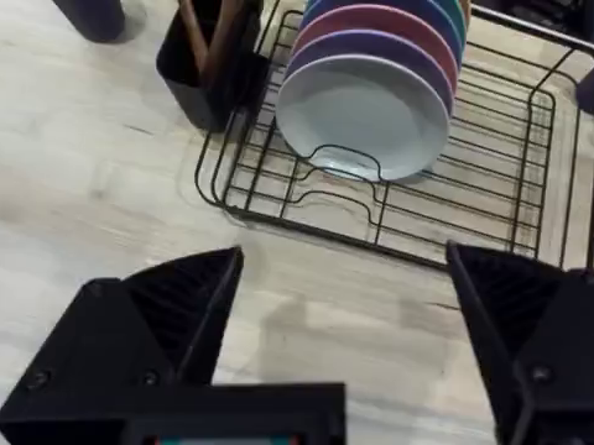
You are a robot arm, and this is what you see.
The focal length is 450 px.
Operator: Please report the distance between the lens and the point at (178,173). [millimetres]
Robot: around 517 mm
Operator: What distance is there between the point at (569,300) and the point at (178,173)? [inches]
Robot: around 17.5 in
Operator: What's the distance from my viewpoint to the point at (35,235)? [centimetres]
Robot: around 49.2 cm
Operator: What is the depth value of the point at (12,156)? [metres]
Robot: around 0.509 m
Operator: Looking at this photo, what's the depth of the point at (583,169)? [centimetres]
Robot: around 55.7 cm
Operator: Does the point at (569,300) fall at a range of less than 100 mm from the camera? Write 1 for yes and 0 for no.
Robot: 0
